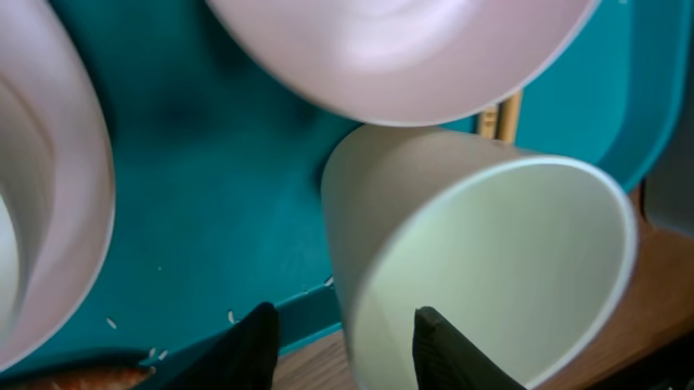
Query: Pixel (550, 138) — depth?
Result: The camera depth at pixel (550, 138) is 0.173 m.
Query: Say the depth of pixel (528, 145).
Result: The estimated depth of pixel (528, 145) from the camera is 0.172 m.
Query: I need the actual distance from pixel (619, 176) to pixel (178, 51), not the on-screen one.
Result: The real-world distance between pixel (619, 176) and pixel (178, 51) is approximately 0.213 m.
